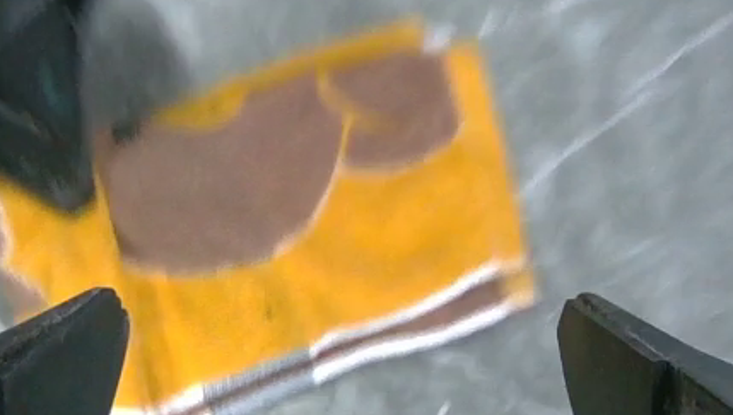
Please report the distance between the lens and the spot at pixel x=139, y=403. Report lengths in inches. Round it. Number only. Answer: 11
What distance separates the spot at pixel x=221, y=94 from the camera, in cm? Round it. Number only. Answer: 32
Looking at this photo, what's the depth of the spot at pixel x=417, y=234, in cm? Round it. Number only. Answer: 32
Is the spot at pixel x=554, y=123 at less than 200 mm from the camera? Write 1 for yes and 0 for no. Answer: 0
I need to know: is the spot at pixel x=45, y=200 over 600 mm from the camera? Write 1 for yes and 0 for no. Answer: 0
